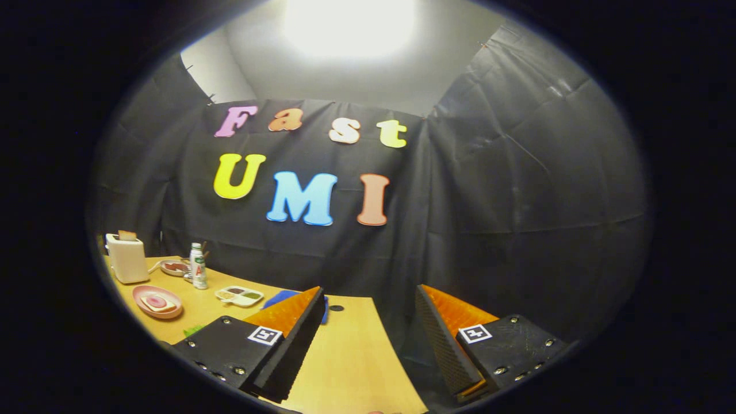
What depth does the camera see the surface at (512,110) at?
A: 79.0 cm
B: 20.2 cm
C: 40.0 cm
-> C
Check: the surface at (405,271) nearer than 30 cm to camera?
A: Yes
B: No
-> B
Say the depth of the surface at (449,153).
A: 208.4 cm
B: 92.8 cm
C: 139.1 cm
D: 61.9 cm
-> D
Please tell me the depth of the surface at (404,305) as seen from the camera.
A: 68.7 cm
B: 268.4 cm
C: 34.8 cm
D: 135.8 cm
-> A
